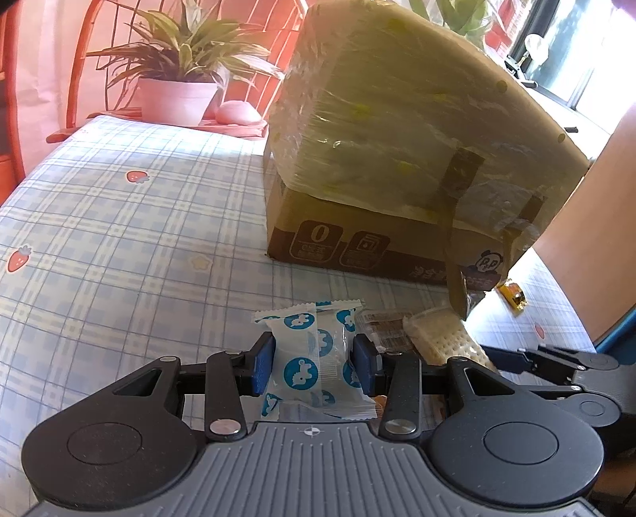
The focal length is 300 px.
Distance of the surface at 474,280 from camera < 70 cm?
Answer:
yep
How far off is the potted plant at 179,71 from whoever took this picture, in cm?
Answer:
Roughly 37.2 cm from the viewpoint.
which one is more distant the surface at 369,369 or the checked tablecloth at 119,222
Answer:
That would be the checked tablecloth at 119,222.
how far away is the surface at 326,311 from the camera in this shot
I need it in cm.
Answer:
14.1 cm or so.
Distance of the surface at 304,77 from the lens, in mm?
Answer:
196 mm, roughly.
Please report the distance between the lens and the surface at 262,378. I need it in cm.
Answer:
Around 10.5 cm.
